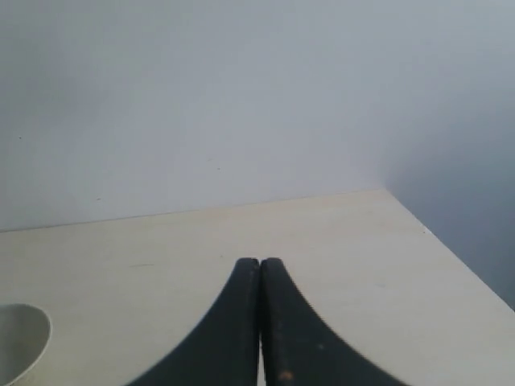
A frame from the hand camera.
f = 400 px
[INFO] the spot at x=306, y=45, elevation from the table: 28.6 centimetres
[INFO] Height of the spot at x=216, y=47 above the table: 28.8 centimetres
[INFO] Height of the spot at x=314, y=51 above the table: 27.7 centimetres
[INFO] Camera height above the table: 38.7 centimetres
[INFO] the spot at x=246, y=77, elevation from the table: 24.1 centimetres
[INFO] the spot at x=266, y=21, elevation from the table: 32.2 centimetres
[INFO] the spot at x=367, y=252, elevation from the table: 0.0 centimetres
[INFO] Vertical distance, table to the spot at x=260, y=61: 26.5 centimetres
